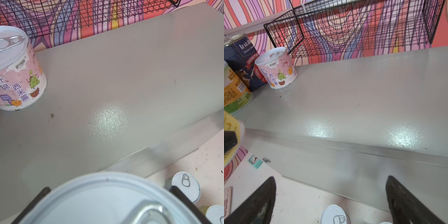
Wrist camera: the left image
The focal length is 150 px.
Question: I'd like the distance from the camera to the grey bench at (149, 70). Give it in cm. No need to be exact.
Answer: It's 23cm away.

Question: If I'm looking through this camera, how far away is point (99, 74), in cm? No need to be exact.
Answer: Somewhere near 23cm.

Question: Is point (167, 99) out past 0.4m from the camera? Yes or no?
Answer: no

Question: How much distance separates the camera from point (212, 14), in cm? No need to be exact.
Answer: I'd estimate 31cm.

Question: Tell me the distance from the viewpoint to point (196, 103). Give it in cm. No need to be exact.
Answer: Approximately 20cm.

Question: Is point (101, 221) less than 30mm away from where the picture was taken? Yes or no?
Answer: no

